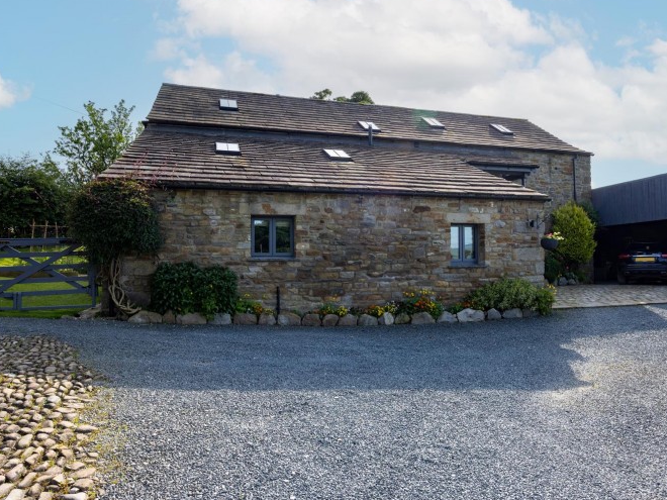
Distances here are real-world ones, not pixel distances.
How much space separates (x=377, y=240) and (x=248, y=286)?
3109 millimetres

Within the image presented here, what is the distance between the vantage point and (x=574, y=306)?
12137 mm

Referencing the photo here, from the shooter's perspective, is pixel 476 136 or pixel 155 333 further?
pixel 476 136

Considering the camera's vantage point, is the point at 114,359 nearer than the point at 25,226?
Yes

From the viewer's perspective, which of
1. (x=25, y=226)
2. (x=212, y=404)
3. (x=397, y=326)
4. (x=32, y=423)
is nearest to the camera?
(x=32, y=423)

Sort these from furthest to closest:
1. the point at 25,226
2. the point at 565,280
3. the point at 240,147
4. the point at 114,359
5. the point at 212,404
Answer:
the point at 25,226
the point at 565,280
the point at 240,147
the point at 114,359
the point at 212,404

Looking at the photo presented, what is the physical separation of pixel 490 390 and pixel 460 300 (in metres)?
5.88

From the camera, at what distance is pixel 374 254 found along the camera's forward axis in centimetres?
1122

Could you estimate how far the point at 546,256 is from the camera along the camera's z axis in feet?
54.8

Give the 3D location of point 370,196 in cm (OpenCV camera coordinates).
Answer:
(86, -124, 1130)

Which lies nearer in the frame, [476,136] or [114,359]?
[114,359]

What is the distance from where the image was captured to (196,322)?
9769 mm

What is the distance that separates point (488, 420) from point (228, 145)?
10.1 m

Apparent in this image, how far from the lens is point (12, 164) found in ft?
70.1

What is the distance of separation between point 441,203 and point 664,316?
545 centimetres

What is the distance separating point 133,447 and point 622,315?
422 inches

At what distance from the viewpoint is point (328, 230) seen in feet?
36.1

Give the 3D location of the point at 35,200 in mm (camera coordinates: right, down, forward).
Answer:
(-12420, -2076, 20447)

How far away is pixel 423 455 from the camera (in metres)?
4.07

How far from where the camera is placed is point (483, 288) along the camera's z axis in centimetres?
1168

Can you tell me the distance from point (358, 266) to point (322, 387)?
17.9 ft

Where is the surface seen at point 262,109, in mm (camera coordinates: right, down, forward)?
(-2416, -4775, 16551)

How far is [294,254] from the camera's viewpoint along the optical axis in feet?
35.7
